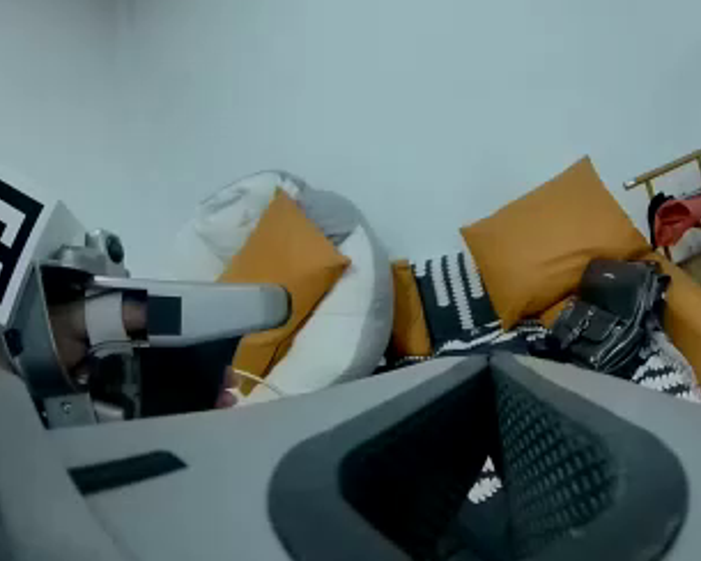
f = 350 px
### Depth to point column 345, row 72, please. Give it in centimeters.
The depth is 116.7 centimeters.

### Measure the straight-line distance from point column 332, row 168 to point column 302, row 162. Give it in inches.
5.1 inches

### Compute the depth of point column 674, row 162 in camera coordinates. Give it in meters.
The camera is 0.722 meters from point column 674, row 162.

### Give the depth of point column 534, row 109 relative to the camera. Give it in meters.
0.938 meters.

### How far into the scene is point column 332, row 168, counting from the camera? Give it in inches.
It's 51.9 inches away.

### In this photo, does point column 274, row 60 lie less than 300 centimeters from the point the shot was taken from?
yes

